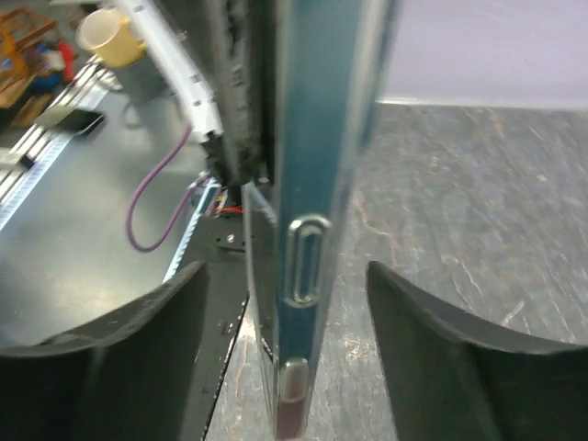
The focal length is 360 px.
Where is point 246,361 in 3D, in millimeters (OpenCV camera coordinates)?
(-55, 169, 433)

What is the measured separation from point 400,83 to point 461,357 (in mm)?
709

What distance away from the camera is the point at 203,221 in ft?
1.820

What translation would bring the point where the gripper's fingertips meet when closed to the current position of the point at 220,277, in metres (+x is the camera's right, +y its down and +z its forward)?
(-0.098, 0.057, 0.347)

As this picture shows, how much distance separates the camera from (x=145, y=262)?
53.0cm

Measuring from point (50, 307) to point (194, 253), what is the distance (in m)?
0.216

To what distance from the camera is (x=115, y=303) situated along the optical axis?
19.62 inches

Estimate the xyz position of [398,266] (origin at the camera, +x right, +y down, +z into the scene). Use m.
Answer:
(0.139, 0.060, 0.471)

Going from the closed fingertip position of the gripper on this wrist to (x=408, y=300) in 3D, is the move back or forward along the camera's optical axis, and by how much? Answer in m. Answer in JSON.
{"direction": "back", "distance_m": 0.047}

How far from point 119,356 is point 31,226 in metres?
0.667

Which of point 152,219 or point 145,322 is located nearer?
point 145,322

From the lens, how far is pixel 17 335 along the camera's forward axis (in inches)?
19.22

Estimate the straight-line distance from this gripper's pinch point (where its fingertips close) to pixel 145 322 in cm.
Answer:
7.0

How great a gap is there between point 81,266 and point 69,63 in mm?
556

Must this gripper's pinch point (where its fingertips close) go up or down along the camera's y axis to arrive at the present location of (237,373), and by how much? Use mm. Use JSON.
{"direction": "down", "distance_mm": 160}

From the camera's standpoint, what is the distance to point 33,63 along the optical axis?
221.5 centimetres

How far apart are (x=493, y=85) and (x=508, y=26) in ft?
0.359

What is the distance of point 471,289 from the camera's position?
1.441 ft

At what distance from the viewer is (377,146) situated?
594 mm

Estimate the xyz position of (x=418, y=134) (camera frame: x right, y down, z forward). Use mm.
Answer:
(209, -144, 594)

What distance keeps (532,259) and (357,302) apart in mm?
227

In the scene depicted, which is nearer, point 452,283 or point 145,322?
point 145,322

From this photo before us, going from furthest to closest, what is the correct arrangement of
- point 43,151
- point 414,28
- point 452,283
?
point 43,151
point 414,28
point 452,283

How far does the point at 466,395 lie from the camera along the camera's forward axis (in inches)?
2.68

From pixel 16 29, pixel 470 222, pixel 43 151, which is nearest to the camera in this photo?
pixel 470 222

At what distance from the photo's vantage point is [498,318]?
416 mm
